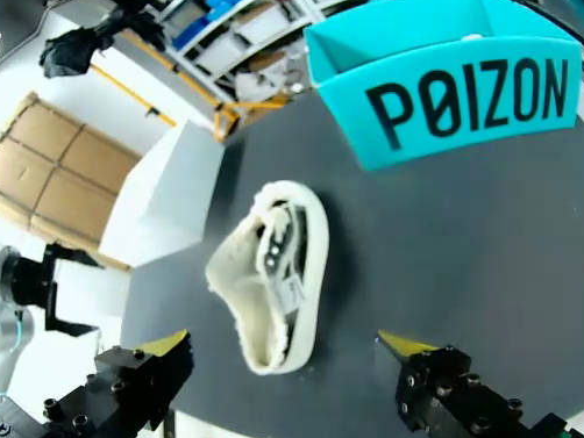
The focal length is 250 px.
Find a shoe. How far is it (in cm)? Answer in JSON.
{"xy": [265, 272], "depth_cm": 24.6}
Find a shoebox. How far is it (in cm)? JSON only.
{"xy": [458, 80], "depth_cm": 16.5}
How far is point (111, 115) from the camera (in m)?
1.317
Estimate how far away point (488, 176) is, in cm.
21.7
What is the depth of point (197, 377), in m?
0.371
